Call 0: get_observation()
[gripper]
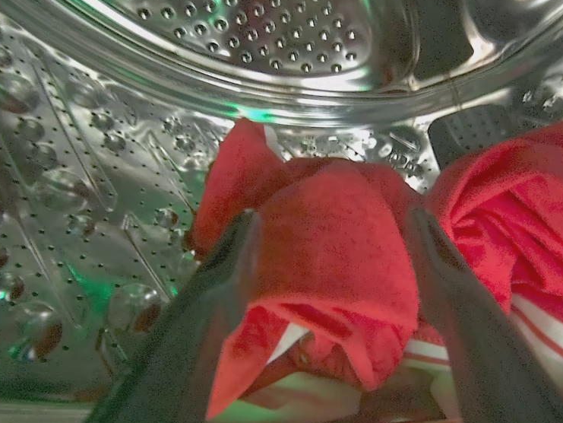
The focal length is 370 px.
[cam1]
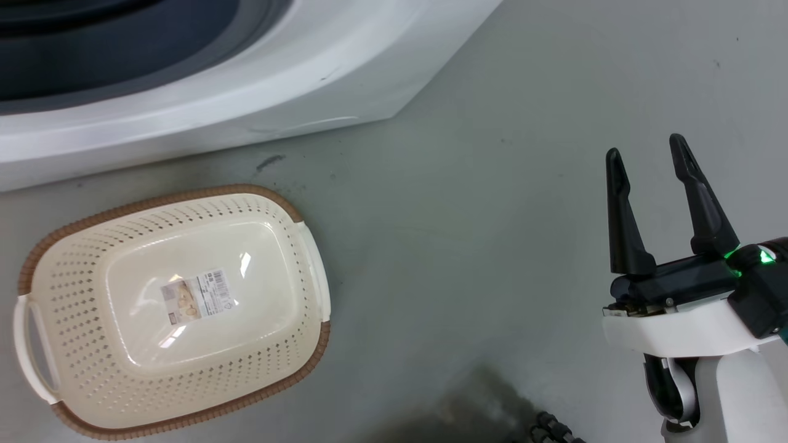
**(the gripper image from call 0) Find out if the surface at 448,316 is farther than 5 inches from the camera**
nope

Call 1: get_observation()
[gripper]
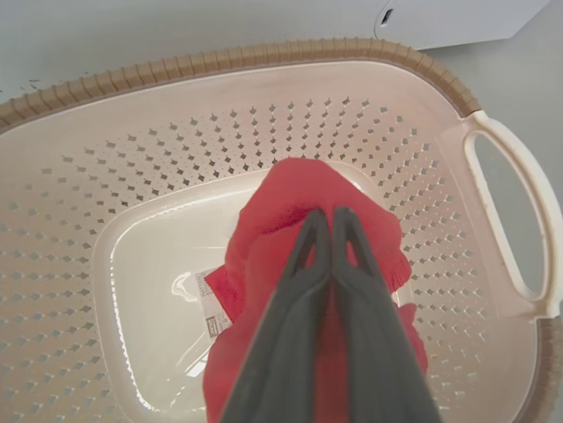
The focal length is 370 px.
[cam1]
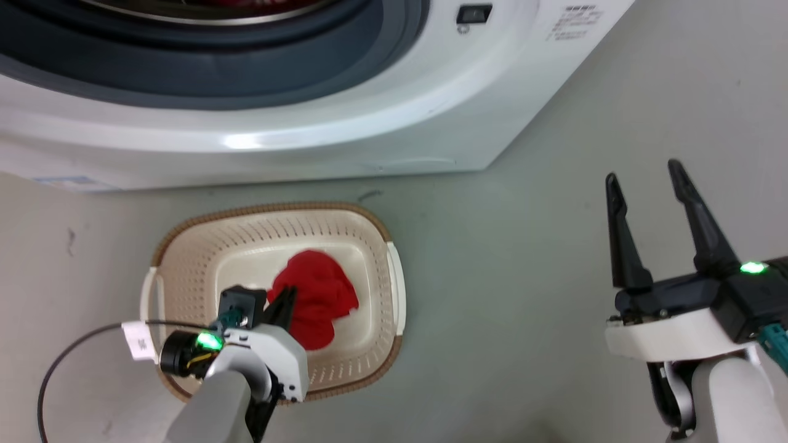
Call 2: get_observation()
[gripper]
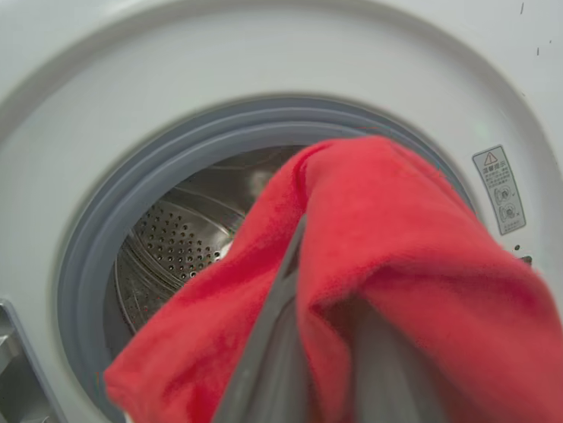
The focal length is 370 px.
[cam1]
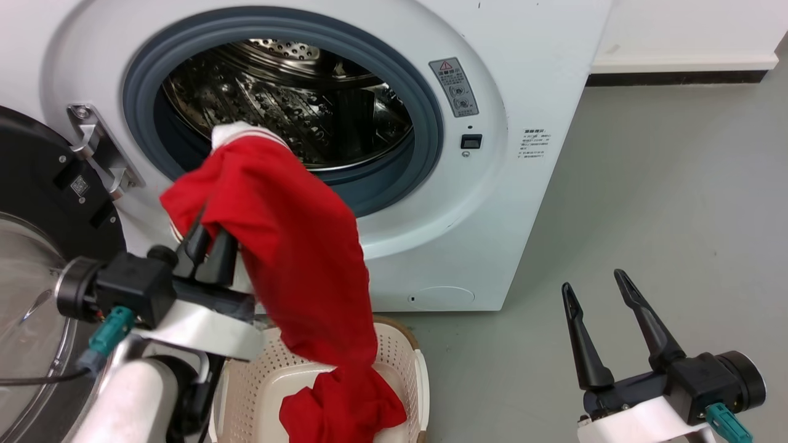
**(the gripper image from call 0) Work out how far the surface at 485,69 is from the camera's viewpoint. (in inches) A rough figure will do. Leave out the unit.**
12

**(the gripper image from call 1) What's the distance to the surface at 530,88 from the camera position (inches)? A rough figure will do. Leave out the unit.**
15

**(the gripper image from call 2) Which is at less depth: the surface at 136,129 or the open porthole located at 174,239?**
surface at 136,129

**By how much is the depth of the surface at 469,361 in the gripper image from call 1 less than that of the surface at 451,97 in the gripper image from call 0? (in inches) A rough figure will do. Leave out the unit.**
3

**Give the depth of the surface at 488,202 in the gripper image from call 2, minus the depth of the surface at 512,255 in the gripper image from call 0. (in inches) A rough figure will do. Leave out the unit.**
5

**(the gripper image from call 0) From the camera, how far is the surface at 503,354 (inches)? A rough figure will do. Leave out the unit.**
2

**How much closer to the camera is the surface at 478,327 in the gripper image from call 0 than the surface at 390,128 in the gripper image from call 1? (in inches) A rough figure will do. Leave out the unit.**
8

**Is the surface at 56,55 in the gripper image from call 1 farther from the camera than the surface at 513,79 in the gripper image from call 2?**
yep

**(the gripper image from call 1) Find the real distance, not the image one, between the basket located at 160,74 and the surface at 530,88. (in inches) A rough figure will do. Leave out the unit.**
15

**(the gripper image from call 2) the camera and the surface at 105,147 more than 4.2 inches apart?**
yep

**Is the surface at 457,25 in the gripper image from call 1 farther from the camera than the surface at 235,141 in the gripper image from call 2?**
yep

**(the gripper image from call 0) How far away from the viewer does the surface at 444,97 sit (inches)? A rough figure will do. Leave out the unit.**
13

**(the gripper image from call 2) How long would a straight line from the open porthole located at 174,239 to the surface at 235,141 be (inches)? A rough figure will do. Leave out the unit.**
18

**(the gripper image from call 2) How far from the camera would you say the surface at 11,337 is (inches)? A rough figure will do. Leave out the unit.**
11

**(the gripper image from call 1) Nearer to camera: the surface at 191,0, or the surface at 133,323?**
surface at 191,0

